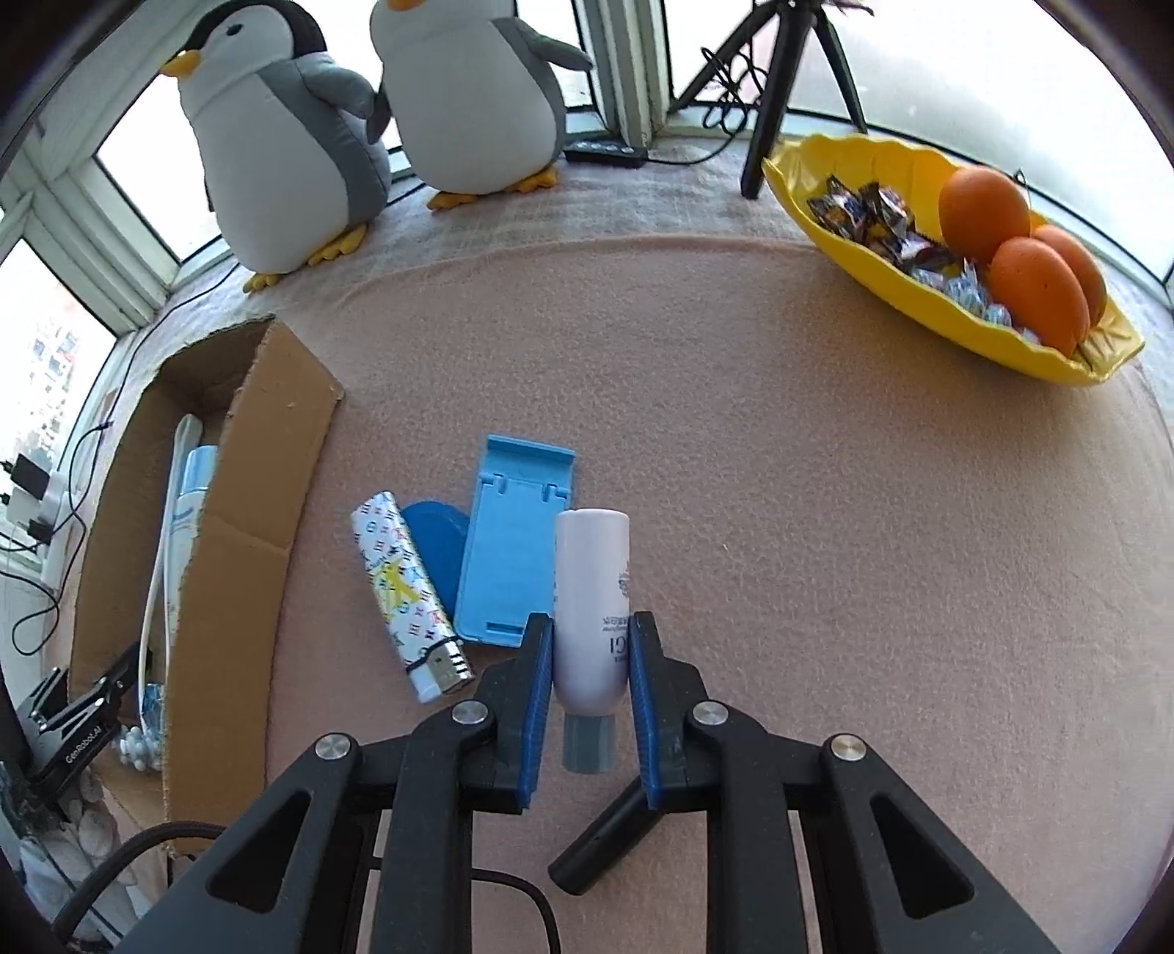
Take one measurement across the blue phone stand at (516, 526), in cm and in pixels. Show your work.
Physical size: about 7.7 cm
Edges: (497, 644), (531, 441)
Apparent size = sqrt((531 - 497)^2 + (644 - 441)^2) = 206 px
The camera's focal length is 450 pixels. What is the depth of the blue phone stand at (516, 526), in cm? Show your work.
Depth = focal length * physical size / apparent size = 450 * 7.7 / 206 = 16.8 cm
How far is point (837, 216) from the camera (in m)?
0.176
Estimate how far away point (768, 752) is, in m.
0.067
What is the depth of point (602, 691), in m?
0.107
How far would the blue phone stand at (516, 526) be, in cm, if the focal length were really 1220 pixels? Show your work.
Depth = focal length * physical size / apparent size = 1220 * 7.7 / 206 = 45.6 cm
